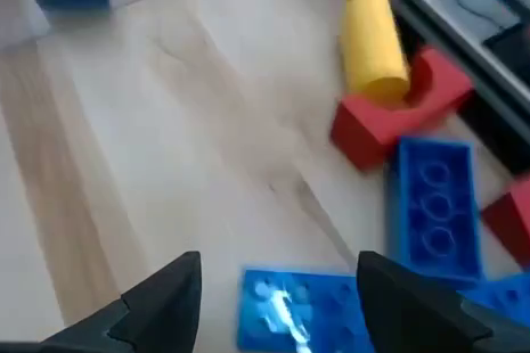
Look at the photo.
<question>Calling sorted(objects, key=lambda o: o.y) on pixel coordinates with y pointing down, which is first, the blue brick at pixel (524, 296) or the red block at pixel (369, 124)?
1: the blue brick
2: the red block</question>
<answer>2: the red block</answer>
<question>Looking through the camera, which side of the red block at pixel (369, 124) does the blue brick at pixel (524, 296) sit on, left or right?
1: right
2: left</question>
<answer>1: right</answer>
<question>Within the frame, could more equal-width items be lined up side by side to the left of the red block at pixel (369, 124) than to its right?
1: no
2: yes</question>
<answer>2: yes</answer>
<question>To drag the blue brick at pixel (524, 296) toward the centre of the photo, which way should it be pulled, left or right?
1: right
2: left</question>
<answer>2: left</answer>
